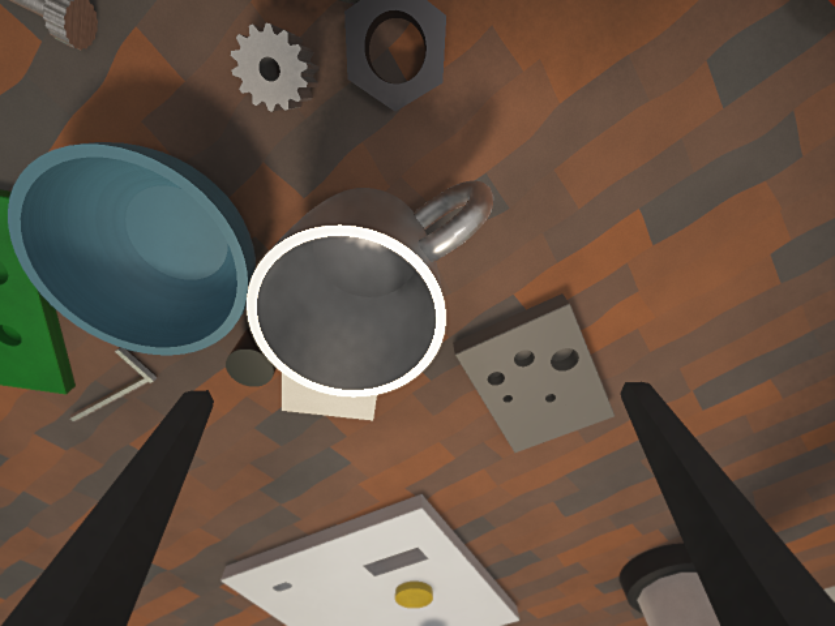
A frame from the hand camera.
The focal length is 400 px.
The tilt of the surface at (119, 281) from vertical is 36°.
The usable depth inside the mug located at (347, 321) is 8 centimeters.
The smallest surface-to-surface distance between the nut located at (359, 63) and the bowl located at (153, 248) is 7 centimeters.
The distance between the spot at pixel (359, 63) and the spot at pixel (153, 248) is 14 centimeters.
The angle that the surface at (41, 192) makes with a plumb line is 4°.
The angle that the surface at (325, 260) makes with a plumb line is 89°.
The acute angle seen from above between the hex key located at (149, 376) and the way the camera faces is 63°.
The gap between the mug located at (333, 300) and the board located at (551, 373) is 5 centimeters.
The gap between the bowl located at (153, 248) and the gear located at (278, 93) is 4 centimeters.
